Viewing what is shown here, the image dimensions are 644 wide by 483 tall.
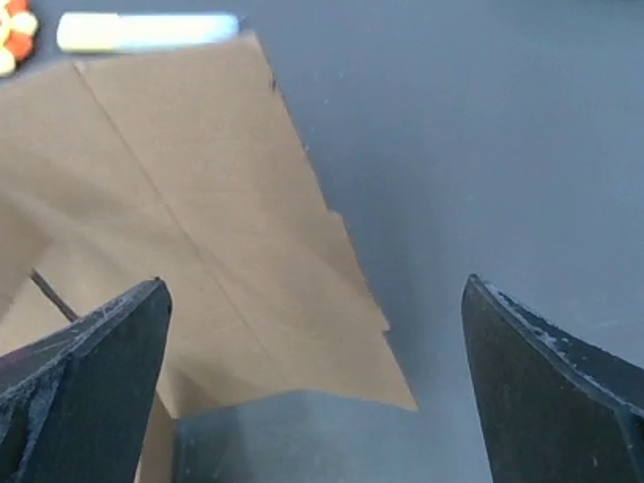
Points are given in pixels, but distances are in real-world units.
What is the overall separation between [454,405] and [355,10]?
221 millimetres

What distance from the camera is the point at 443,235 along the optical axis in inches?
11.95

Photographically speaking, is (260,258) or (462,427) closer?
(260,258)

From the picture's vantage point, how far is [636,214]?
28.4 cm

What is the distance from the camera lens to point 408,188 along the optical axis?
0.314 m

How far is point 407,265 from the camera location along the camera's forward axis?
0.304m

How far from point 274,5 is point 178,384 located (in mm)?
223

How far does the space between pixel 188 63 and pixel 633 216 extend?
0.222 metres

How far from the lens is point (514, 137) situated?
307 millimetres

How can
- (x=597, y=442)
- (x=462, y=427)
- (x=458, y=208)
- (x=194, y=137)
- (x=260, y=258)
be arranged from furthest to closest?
1. (x=458, y=208)
2. (x=462, y=427)
3. (x=260, y=258)
4. (x=194, y=137)
5. (x=597, y=442)

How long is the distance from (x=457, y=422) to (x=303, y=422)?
7.2cm

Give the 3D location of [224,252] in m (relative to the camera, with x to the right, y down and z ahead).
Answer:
(-0.034, 0.004, 0.216)

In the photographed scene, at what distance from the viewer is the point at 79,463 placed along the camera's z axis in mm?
99

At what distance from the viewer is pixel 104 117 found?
17.7 cm

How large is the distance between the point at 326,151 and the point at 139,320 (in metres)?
0.215

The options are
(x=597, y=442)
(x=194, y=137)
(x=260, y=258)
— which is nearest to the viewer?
(x=597, y=442)

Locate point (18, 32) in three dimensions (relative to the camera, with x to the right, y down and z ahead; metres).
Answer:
(-0.194, -0.134, 0.388)

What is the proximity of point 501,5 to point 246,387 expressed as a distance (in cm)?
24.0

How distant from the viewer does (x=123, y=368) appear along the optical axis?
4.69 inches

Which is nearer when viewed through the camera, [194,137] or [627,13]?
[194,137]

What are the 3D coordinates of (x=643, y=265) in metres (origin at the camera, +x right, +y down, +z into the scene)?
(0.146, 0.011, 0.278)

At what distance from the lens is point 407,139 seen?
321 mm

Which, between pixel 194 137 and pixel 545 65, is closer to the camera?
pixel 194 137
